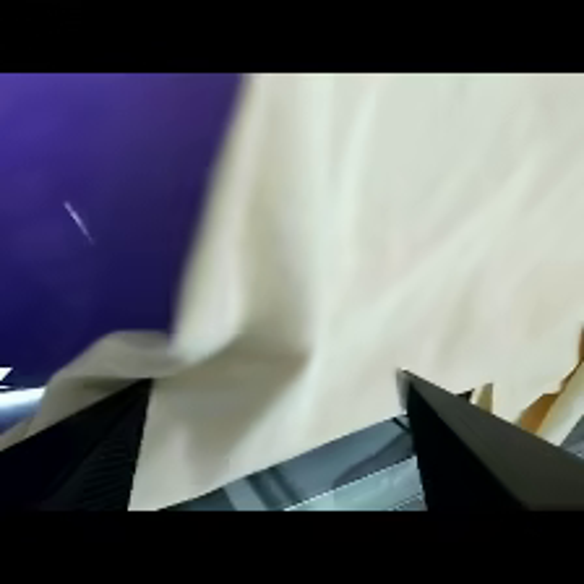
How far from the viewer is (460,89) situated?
0.584 ft

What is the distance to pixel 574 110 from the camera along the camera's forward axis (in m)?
0.21

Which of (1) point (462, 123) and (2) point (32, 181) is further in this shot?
(1) point (462, 123)

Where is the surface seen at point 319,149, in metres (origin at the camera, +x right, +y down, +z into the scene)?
(0.012, -0.040, 0.163)

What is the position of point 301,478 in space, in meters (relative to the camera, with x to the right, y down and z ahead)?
(0.012, 0.074, 0.263)

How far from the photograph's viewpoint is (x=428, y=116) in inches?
7.01

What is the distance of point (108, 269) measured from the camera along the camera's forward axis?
0.490 feet

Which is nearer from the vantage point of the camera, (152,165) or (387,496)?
(152,165)

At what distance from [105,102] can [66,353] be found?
0.211 ft

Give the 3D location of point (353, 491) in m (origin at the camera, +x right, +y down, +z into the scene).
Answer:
(0.038, 0.088, 0.290)

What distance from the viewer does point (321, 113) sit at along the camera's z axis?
0.512 feet

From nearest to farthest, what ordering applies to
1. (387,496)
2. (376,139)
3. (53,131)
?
(53,131) < (376,139) < (387,496)

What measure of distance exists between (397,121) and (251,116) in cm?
4.9

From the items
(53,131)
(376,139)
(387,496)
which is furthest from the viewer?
(387,496)

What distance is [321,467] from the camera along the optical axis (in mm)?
266

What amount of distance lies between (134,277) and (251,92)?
52 mm

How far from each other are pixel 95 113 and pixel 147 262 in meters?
0.04

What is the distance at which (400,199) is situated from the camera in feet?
0.64

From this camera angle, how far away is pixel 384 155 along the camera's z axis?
0.18 m

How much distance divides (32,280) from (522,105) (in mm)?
155

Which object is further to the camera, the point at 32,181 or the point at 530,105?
the point at 530,105

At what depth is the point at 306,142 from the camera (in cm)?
15.9
